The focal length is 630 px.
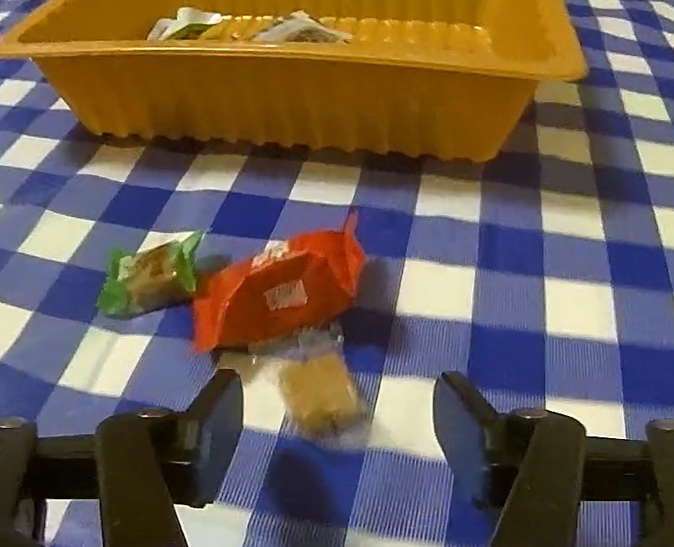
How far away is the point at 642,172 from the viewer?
11.40 inches

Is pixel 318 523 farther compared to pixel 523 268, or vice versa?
pixel 523 268

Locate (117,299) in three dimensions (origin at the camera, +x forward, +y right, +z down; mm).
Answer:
(231, -83, 11)

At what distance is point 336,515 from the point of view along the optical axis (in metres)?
0.17

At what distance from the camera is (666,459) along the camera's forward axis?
0.08 meters

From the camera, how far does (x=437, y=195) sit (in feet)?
0.91

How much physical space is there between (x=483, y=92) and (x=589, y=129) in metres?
0.10

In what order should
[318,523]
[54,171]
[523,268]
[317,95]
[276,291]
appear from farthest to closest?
1. [54,171]
2. [317,95]
3. [523,268]
4. [276,291]
5. [318,523]

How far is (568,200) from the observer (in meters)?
0.27

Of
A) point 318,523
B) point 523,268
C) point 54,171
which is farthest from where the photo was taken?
point 54,171

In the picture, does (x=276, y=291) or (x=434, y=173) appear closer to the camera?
(x=276, y=291)

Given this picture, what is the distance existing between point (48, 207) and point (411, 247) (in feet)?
0.56

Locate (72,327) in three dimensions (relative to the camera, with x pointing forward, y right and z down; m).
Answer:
(0.229, -0.101, 0.022)

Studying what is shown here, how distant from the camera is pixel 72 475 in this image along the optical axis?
8.7 centimetres

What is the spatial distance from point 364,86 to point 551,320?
0.12m

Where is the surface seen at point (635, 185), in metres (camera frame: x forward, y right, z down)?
(0.283, 0.145, -0.041)

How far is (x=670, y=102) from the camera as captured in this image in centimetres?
34.0

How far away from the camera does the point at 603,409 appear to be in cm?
19.7

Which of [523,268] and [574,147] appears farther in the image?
[574,147]

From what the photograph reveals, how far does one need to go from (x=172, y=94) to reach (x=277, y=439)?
17.4 centimetres

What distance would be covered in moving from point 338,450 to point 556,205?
152 mm

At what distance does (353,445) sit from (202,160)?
0.17 metres

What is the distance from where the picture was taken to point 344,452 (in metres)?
0.19
